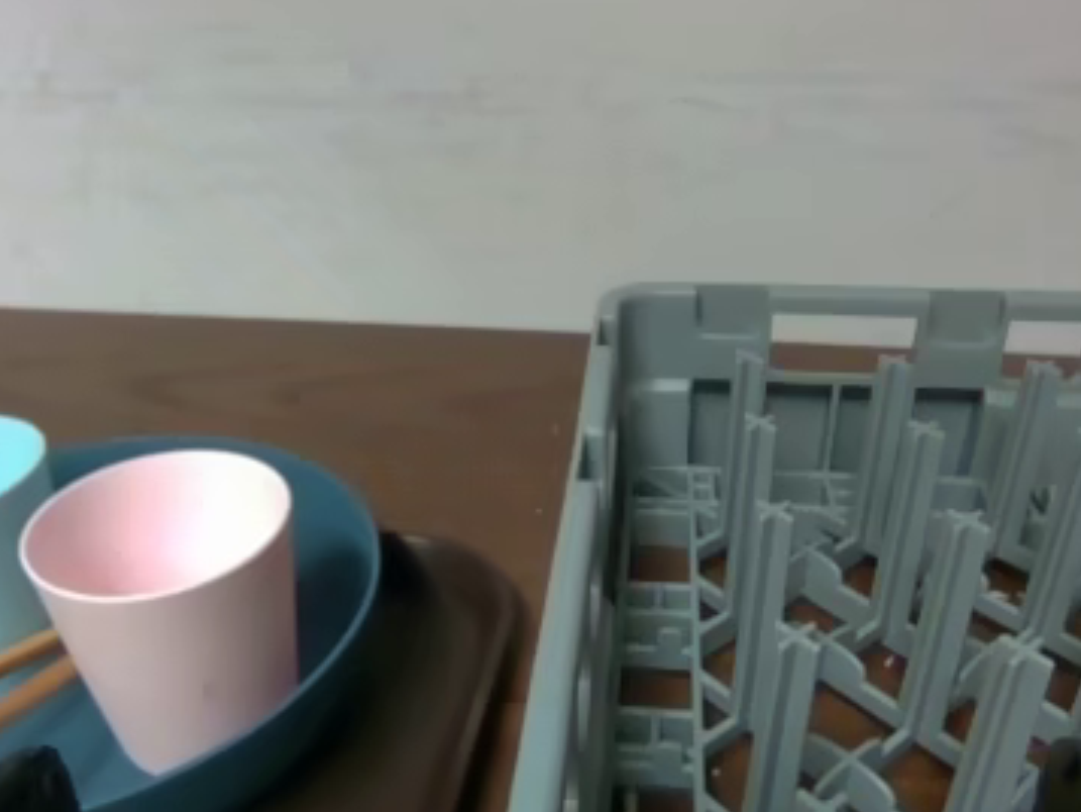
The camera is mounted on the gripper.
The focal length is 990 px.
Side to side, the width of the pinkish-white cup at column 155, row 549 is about 7 cm.
